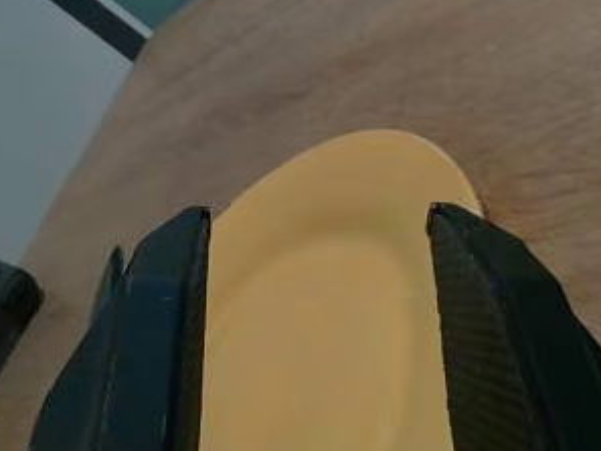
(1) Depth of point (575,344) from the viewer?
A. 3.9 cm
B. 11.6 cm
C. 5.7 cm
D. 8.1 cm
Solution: D
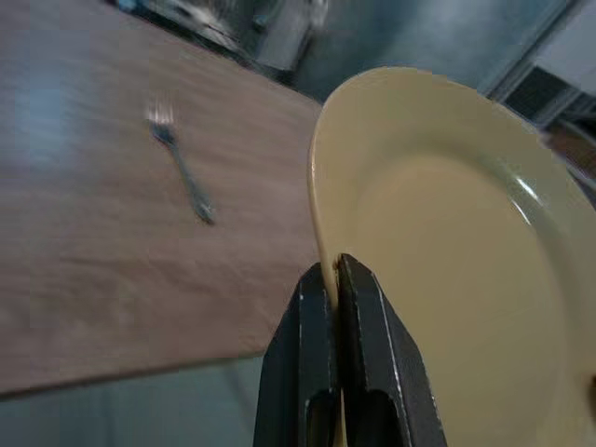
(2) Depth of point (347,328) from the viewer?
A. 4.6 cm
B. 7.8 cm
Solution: B
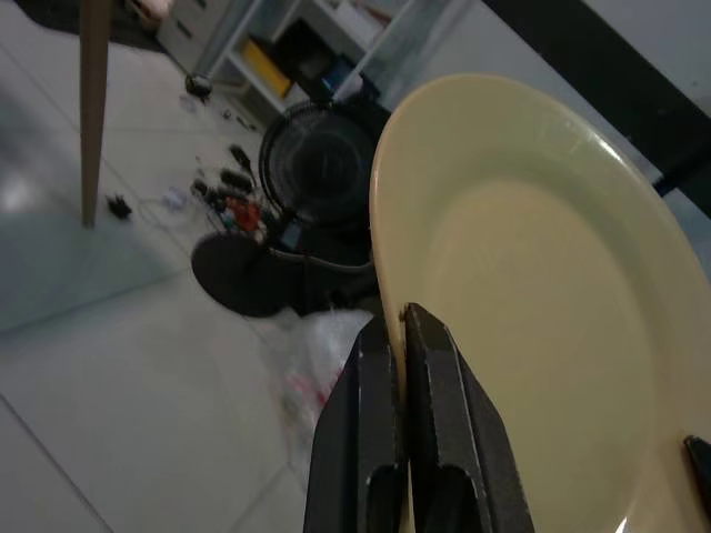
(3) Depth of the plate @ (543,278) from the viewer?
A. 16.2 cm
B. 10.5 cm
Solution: A
